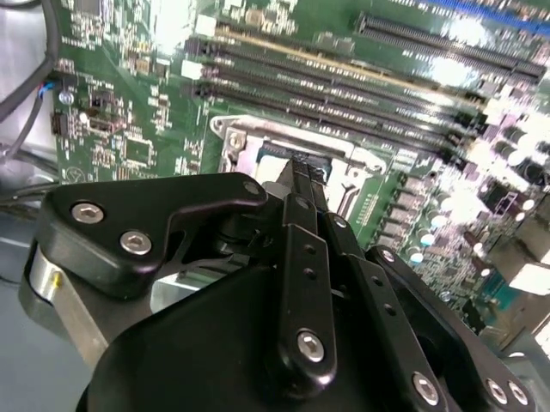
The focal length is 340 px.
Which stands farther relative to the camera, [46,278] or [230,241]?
[230,241]

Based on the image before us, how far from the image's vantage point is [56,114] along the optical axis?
0.637ft

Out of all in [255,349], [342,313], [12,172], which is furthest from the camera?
[12,172]

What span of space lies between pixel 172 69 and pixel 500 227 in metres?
0.213

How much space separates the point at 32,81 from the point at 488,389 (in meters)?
0.211

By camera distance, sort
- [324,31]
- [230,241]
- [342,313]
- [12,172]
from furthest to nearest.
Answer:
[12,172] > [324,31] > [230,241] > [342,313]

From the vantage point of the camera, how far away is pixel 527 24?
0.153 m

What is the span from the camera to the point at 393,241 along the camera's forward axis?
21.3 cm

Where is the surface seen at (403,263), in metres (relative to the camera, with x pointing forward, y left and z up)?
(0.119, -0.046, -0.021)

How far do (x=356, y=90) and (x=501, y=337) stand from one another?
18.3 cm

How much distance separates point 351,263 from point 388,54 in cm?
12.0

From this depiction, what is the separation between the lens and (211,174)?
10.9cm

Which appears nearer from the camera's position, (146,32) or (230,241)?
(230,241)

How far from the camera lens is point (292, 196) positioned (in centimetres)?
12.4

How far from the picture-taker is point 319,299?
0.075 metres

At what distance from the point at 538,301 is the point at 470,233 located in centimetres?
5.4

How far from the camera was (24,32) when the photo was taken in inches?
7.46

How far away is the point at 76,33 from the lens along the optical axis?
175mm

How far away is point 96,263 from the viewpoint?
66mm

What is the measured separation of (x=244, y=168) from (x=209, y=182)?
0.302 ft

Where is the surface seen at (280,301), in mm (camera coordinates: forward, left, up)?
(70, -1, -20)

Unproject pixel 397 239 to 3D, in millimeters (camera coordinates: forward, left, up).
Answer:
(217, -79, -23)

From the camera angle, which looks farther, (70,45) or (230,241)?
(70,45)
